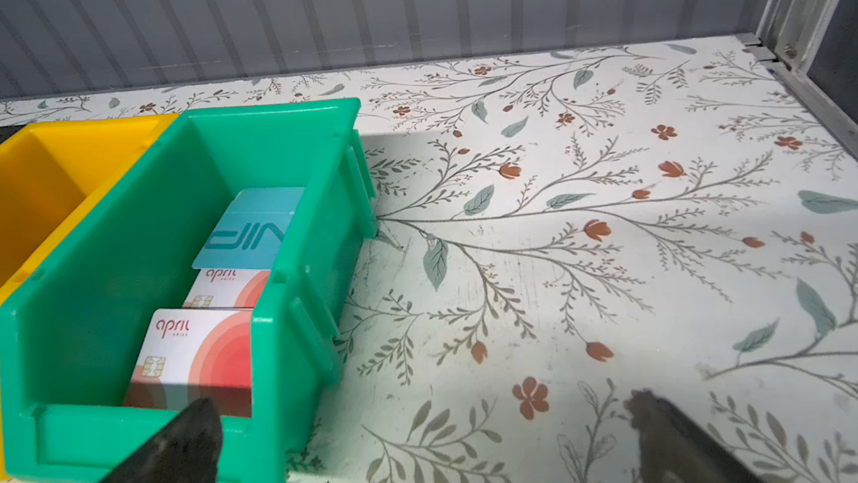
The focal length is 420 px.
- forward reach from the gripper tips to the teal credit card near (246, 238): 6.0 inches
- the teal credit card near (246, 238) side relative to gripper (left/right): left
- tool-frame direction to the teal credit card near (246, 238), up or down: down
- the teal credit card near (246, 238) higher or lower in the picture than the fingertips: higher
